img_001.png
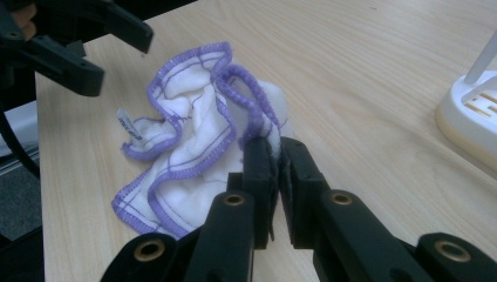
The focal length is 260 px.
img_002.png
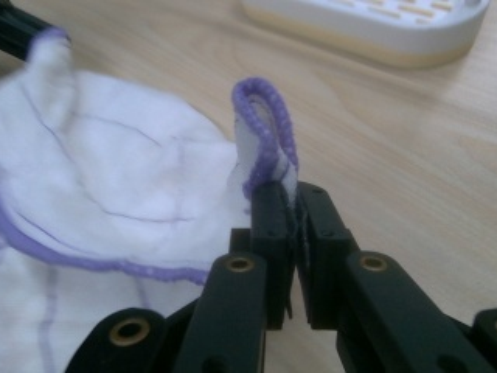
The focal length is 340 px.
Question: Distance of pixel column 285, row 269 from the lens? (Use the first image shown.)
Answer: approx. 147 millimetres

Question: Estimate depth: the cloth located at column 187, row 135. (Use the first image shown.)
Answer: approx. 170 millimetres

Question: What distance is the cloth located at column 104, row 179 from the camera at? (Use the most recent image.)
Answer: approx. 176 millimetres

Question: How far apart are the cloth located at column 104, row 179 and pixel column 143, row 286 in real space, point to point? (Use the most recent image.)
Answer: approx. 67 millimetres

